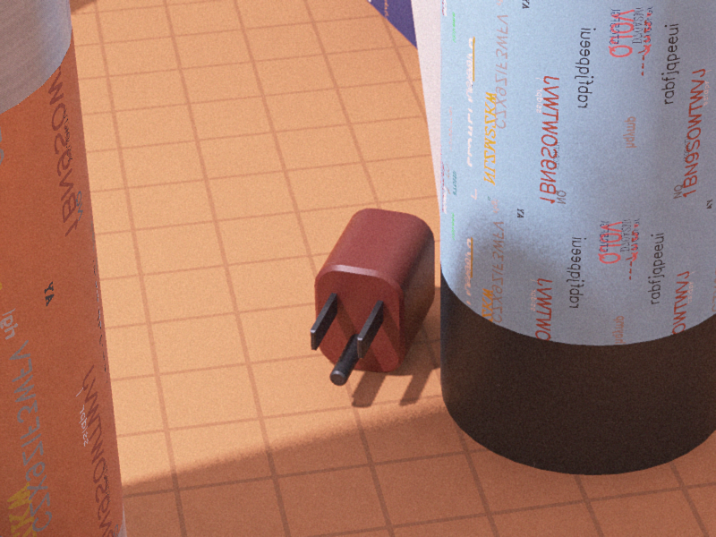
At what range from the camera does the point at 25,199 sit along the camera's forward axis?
14.93 inches

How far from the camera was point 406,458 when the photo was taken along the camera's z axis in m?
0.53

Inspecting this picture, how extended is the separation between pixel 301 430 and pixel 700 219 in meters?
0.12

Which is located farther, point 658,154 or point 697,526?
point 697,526

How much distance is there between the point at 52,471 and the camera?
0.41 metres

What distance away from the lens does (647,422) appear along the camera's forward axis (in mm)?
517

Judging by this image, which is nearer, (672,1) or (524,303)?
(672,1)

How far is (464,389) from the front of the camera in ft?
1.75

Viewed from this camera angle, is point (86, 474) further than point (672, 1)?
No

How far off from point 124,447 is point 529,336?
4.33 inches

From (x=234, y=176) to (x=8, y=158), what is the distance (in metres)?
0.28

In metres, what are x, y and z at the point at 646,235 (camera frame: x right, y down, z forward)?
(0.067, -0.008, 0.486)

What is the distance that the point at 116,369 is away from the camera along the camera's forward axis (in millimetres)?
566

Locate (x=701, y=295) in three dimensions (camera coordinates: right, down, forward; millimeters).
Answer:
(83, 7, 504)

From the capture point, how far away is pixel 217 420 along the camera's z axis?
0.55 metres

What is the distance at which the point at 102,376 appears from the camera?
0.43m

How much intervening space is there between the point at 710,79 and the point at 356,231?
12.5cm
